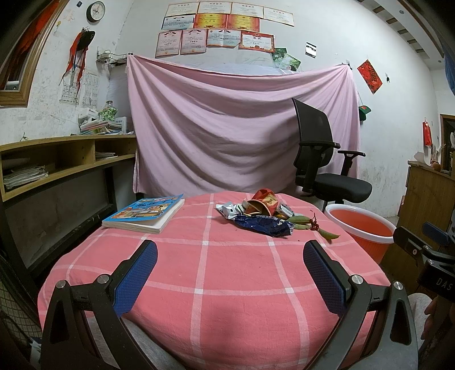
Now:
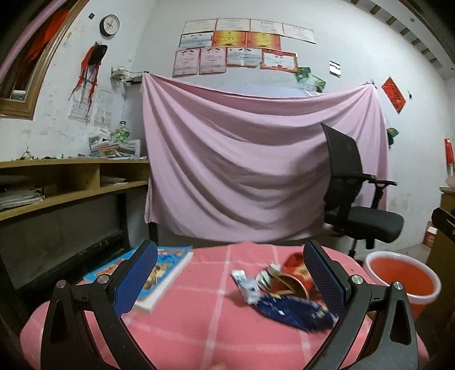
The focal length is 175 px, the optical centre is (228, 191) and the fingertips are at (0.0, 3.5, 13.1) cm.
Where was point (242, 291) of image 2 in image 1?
[223, 211]
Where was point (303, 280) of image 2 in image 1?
[268, 205]
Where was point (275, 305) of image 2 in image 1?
[248, 221]
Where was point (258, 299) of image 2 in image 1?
[235, 216]
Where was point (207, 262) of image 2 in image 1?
[196, 204]
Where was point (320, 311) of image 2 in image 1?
[279, 222]
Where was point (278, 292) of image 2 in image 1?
[249, 213]
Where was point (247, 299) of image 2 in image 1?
[227, 216]
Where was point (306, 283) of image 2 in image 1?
[271, 208]
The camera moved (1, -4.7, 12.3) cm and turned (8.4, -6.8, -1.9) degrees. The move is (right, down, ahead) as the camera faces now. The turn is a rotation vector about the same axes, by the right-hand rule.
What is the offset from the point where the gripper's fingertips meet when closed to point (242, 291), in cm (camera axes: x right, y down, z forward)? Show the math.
Same point in image 1: (223, 211)
Lens distortion: too large to triangulate
Depth by eye ≈ 21.4 cm
Right of the camera ≈ 2.0 cm
Down from the camera ≈ 13.8 cm
From the fingertips = (right, down, depth) - fingertips = (2.0, 13.8, 21.4) - (0.0, 3.5, 13.1) = (2.0, 10.3, 8.3) cm
Between the fingers? no
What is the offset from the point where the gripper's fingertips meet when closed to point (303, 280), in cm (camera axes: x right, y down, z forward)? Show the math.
Same point in image 1: (268, 205)
Lens distortion: too large to triangulate
Depth by eye ≈ 21.4 cm
Right of the camera ≈ 10.9 cm
Down from the camera ≈ 12.9 cm
From the fingertips = (right, down, depth) - fingertips = (10.9, 12.9, 21.4) - (0.0, 3.5, 13.1) = (10.9, 9.4, 8.3) cm
Between the fingers? no
